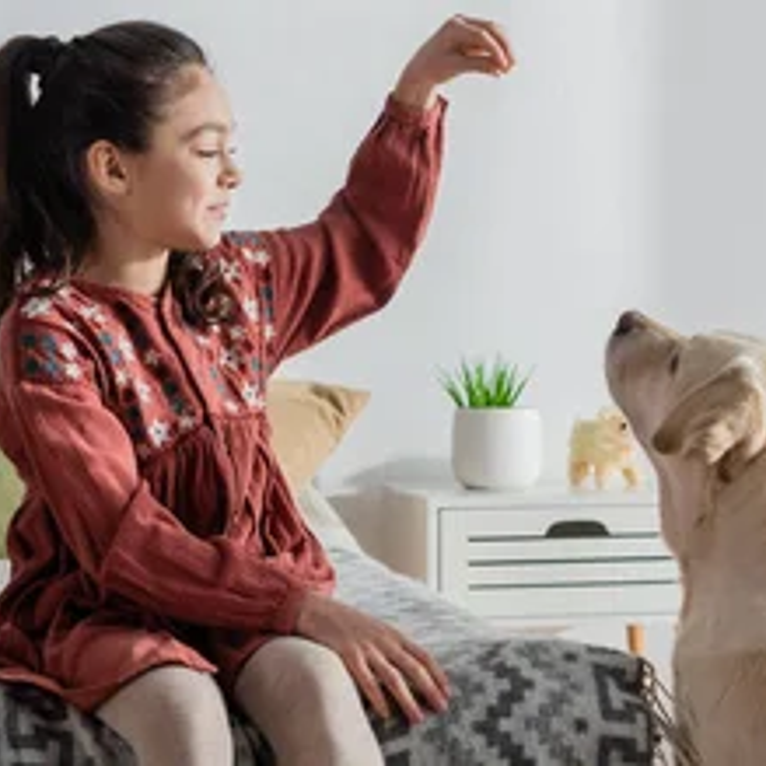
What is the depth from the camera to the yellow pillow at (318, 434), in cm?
328.5
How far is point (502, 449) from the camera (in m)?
3.57
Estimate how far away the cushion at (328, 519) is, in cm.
314.1
